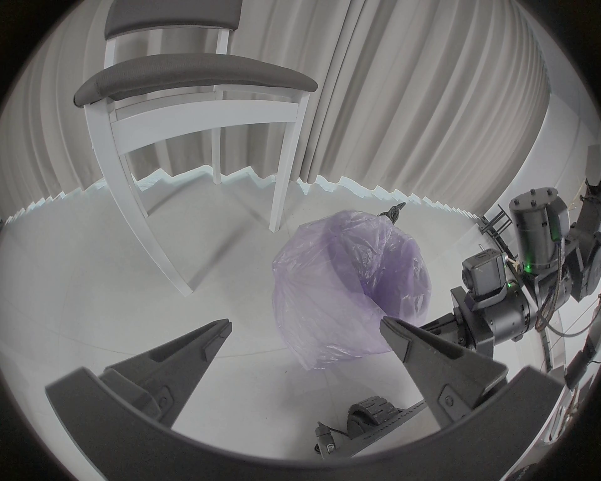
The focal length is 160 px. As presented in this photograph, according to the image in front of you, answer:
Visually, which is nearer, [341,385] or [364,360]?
[341,385]

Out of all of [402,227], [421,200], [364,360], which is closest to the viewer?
[364,360]

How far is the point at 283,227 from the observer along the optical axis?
58.9cm

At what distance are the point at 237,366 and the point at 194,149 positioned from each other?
0.838 metres

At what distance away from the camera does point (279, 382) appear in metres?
0.288

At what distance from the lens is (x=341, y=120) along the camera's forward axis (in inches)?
25.06

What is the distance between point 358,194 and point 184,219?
2.879 feet

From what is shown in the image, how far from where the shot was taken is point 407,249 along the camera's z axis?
0.976 feet

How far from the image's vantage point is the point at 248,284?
42.2cm

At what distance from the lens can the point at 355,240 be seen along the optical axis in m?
0.307

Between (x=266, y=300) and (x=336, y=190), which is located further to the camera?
(x=336, y=190)

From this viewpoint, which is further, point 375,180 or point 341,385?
point 375,180

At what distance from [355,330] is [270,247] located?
0.382m

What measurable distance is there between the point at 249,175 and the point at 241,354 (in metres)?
0.756

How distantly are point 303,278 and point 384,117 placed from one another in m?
0.892

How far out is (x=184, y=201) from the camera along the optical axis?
550 millimetres

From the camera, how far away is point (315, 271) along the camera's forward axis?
230 mm

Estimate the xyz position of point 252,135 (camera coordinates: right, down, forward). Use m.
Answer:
(-0.217, -0.474, 0.633)

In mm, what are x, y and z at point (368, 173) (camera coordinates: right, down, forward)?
(391, -389, 851)

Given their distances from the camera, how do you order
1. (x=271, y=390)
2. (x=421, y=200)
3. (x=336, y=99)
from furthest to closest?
(x=421, y=200) → (x=336, y=99) → (x=271, y=390)

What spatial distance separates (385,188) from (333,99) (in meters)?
0.666

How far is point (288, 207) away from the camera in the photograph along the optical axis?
26.49 inches

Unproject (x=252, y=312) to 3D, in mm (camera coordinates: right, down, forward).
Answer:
(-120, 180, 377)
